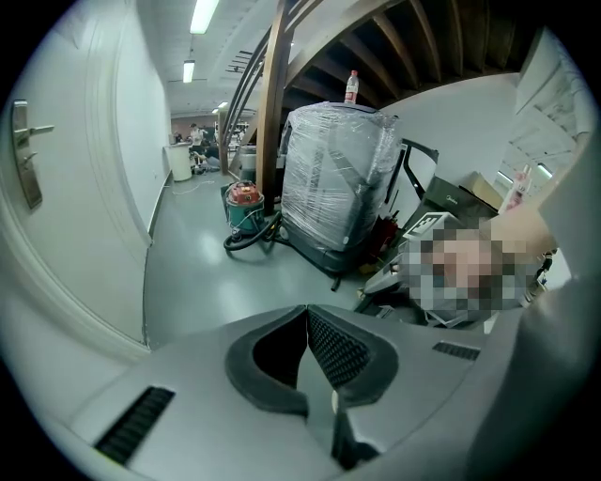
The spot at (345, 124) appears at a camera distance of fifty-seven centimetres.
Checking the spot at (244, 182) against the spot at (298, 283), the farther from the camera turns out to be the spot at (244, 182).
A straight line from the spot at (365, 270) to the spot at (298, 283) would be fifty-eight centimetres long.
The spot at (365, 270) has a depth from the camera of one hundred twelve centimetres.
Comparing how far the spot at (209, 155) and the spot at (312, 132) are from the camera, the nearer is the spot at (312, 132).
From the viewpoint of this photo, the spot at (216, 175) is two hundred sixty centimetres away.
